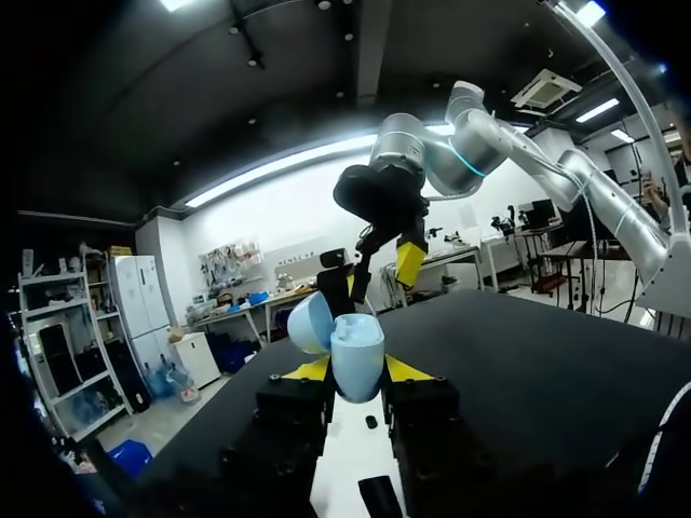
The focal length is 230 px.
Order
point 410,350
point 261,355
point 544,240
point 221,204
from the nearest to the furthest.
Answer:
point 410,350 < point 261,355 < point 544,240 < point 221,204

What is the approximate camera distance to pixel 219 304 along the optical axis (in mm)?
2969

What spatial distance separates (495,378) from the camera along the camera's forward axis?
22.5 cm

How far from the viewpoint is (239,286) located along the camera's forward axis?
3096 millimetres

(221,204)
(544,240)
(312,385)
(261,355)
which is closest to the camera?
(312,385)

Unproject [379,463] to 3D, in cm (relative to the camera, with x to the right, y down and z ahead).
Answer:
(1.6, 16.9, 14.7)

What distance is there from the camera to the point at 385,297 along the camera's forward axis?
309.4 cm

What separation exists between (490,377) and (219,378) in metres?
2.994

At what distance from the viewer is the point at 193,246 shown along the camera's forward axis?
3097mm

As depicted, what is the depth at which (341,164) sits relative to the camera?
3162 millimetres

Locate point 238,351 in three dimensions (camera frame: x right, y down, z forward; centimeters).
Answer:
(-153.5, 98.9, 241.3)

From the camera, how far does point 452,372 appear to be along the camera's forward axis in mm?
274

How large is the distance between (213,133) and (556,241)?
17.069 ft

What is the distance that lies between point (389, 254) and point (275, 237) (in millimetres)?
1640

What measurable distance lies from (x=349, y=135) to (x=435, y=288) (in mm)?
2395

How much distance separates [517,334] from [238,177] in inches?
128.88

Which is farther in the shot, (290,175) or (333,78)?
(290,175)

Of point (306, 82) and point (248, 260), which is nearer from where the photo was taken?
point (306, 82)

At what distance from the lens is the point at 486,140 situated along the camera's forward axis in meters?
0.274

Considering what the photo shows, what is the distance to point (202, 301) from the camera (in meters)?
2.940

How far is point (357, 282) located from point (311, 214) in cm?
304.7

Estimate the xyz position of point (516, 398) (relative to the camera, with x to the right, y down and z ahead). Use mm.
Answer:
(164, 135, 172)

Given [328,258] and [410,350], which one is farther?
[328,258]
